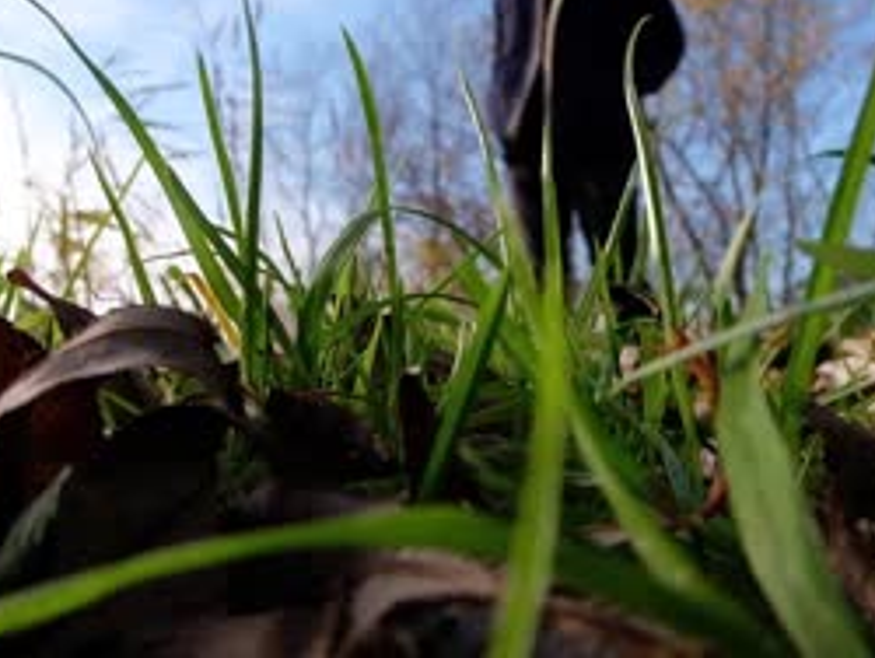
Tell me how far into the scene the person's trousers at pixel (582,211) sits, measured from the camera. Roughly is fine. 488 cm, roughly.
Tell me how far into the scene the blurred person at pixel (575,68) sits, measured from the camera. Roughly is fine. 481 cm, roughly.
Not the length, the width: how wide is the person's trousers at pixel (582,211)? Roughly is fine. Just about 38 cm.
